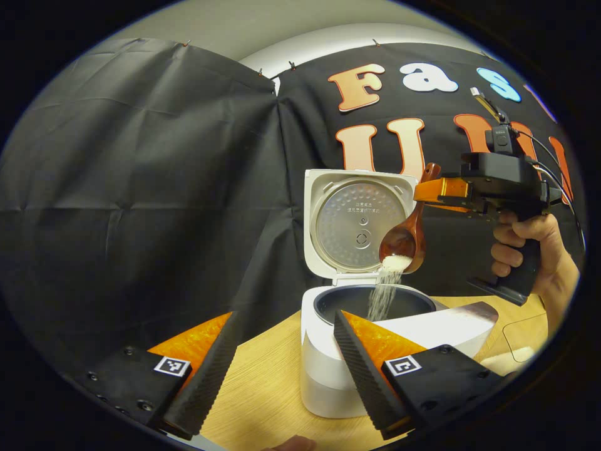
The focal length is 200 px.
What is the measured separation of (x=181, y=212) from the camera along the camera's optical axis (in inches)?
21.26

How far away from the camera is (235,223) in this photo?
700 millimetres

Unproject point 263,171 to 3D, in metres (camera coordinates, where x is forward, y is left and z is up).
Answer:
(0.808, 0.155, 0.261)

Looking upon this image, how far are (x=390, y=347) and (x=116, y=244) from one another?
24.54 inches

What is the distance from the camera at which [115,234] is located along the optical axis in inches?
14.68

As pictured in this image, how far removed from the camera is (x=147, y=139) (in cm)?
43.6

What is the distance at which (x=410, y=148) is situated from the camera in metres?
0.554

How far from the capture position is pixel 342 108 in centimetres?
70.6

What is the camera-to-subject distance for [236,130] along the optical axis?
71.9 cm

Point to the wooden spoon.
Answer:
(407, 240)

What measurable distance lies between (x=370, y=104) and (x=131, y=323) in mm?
1209

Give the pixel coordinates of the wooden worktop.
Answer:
(260, 388)

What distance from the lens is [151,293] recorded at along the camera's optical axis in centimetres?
44.5

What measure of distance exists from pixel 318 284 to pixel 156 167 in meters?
0.791

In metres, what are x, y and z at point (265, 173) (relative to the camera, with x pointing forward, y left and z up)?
(0.816, 0.148, 0.253)

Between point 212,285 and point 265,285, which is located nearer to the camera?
point 212,285

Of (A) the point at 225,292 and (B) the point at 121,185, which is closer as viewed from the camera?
(B) the point at 121,185

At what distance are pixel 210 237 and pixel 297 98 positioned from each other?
2.952 feet
